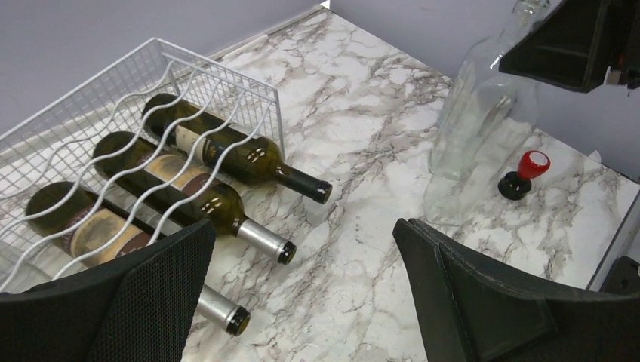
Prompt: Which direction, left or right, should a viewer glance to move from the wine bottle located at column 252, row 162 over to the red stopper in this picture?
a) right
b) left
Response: a

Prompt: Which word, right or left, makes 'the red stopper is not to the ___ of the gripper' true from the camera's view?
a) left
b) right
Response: a

